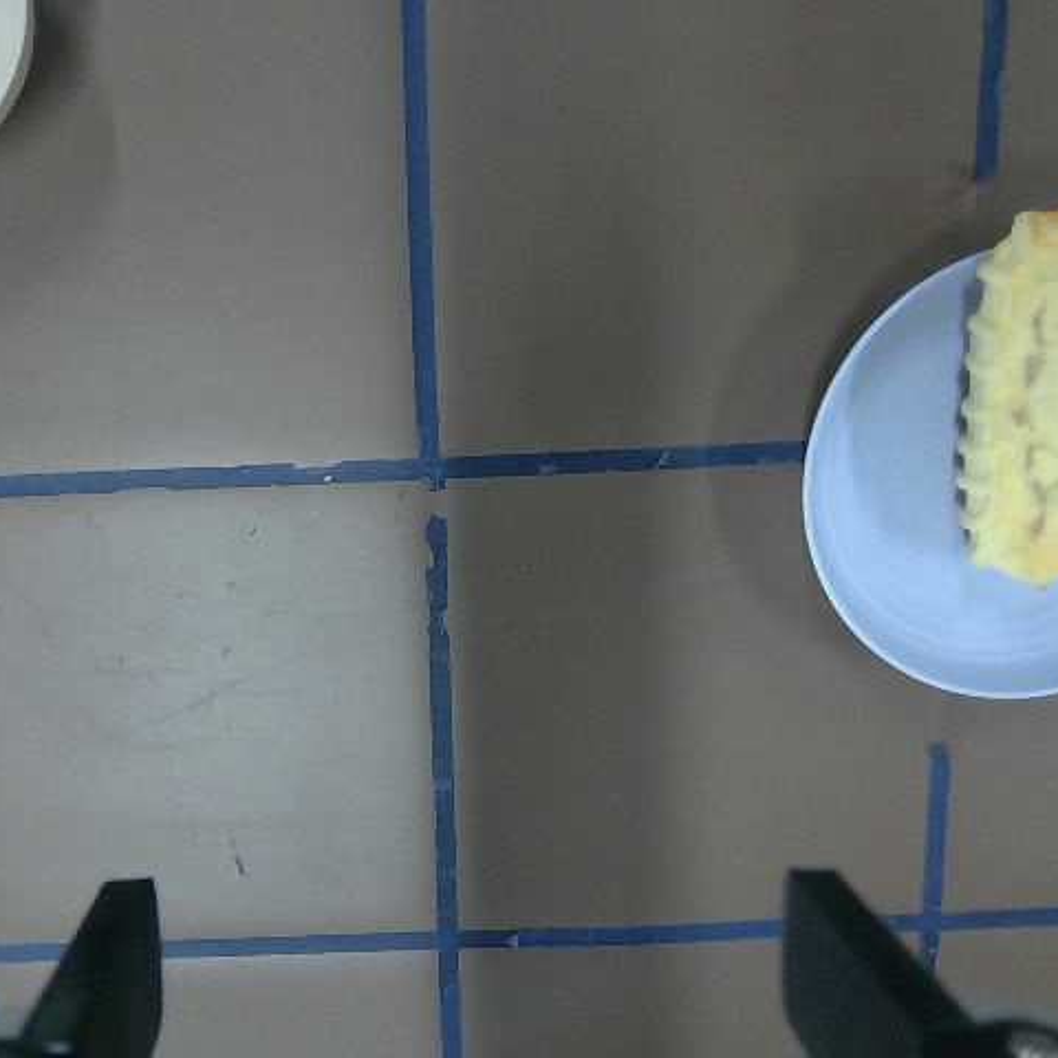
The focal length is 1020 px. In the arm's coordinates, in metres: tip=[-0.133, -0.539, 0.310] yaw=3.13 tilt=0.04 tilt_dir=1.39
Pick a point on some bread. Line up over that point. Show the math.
Bread: pixel (1028, 397)
Where the gripper would land: (419, 552)
Error right in the image: about 0.255 m
Error up in the image: about 0.067 m
Image right, in the arm's axes = (cos(yaw), sin(yaw)) = (cos(3.13), sin(3.13)) = (-1.000, 0.012)
Image up, in the arm's axes = (-sin(yaw), cos(yaw)) = (-0.012, -1.000)
Move = error right * image right + error up * image up = 0.255 * (-1.000, 0.012) + 0.067 * (-0.012, -1.000) = (-0.256, -0.064) m
Target = tip + move = (-0.133, -0.539) + (-0.256, -0.064) = (-0.389, -0.603) m
Distance to move = sqrt((-0.256)^2 + (-0.064)^2) = 0.264 m
Lined up before moving (within 0.02 m)? 0.264 >= 0.02, so no
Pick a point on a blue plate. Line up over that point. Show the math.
Blue plate: pixel (884, 519)
Where the gripper would land: (419, 552)
Error right in the image: about 0.212 m
Error up in the image: about 0.012 m
Image right, in the arm's axes = (cos(yaw), sin(yaw)) = (cos(3.13), sin(3.13)) = (-1.000, 0.012)
Image up, in the arm's axes = (-sin(yaw), cos(yaw)) = (-0.012, -1.000)
Move = error right * image right + error up * image up = 0.212 * (-1.000, 0.012) + 0.012 * (-0.012, -1.000) = (-0.212, -0.009) m
Target = tip + move = (-0.133, -0.539) + (-0.212, -0.009) = (-0.345, -0.548) m
Distance to move = sqrt((-0.212)^2 + (-0.009)^2) = 0.212 m
Lined up before moving (within 0.02 m)? 0.212 >= 0.02, so no
